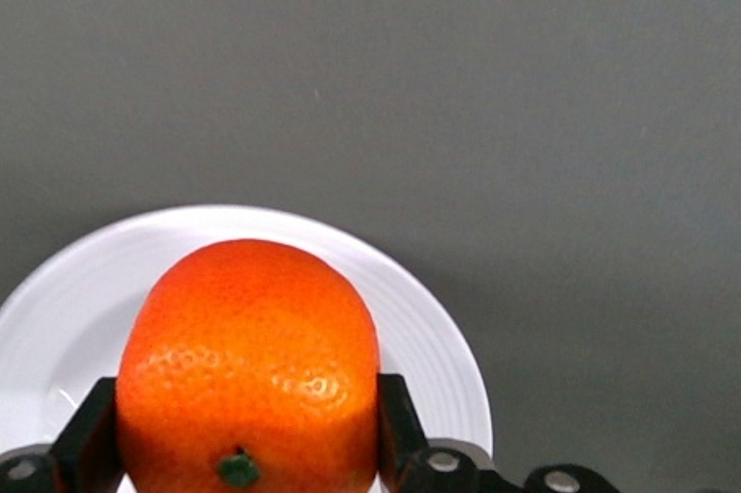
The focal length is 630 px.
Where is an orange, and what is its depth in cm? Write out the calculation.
Pixel: (248, 374)
Opposite edges: (118, 392), (376, 397)
Span in the image = sqrt((376 - 118)^2 + (397 - 392)^2) = 258 px
Real span: about 5.6 cm
Depth = focal length * real span / span in the image = 630 * 5.6 / 258 = 13.7 cm
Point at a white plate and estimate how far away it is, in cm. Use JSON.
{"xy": [56, 337], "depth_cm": 25.9}
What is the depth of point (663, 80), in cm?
26.4
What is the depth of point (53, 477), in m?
0.111
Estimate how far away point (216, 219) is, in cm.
24.6
